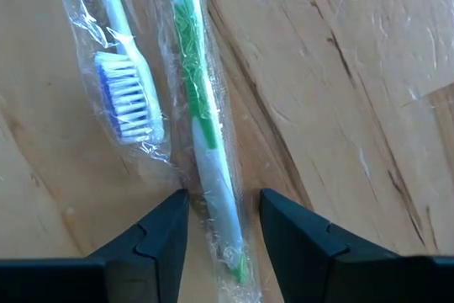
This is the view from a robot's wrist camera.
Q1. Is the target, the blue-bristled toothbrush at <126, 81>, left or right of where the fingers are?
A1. Pretty sure it's left.

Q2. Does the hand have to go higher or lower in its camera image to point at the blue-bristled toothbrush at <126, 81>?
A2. Move up in the image.

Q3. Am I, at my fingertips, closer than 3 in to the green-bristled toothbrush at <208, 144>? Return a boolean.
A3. True

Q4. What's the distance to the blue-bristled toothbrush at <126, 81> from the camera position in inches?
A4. It's 3.2 in away.

